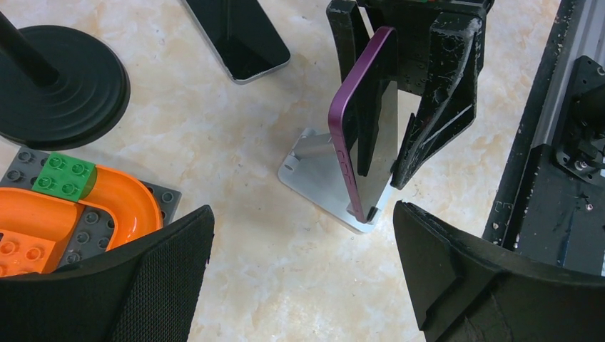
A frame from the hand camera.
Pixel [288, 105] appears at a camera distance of 32.3 cm.
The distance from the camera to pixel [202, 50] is 31.5 cm.
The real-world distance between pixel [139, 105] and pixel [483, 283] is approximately 30.3 cm.
